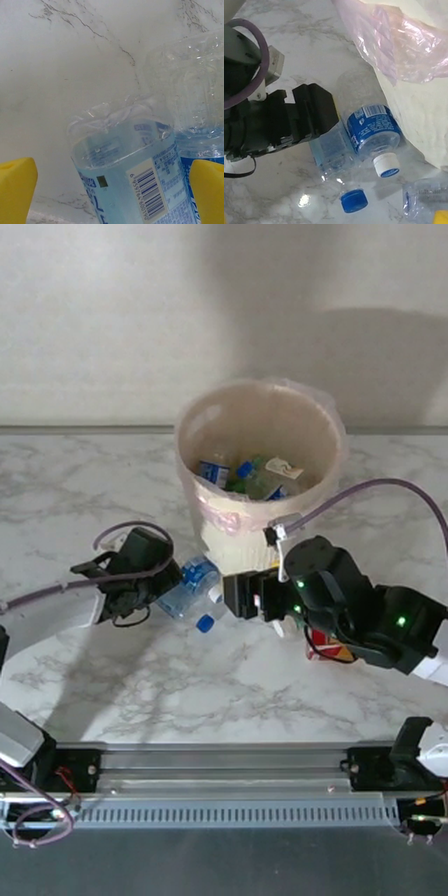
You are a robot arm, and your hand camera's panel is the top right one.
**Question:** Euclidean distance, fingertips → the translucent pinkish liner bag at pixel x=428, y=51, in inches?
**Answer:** 3.8 in.

